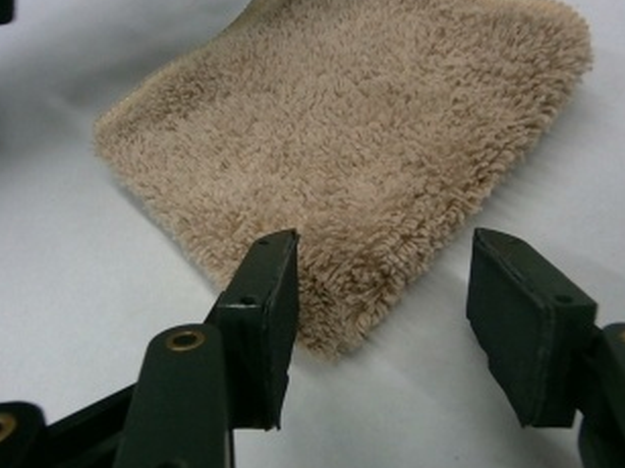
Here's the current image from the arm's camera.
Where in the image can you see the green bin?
I don't see any green bin in this image.
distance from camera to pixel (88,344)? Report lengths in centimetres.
14.7 cm.
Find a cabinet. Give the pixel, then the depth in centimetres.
I don't see a cabinet.
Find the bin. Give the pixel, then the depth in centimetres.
I can't tell, because I don't see any bin.
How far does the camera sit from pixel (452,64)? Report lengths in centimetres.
13.0 cm.
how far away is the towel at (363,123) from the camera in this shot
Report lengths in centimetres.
13.3 cm.
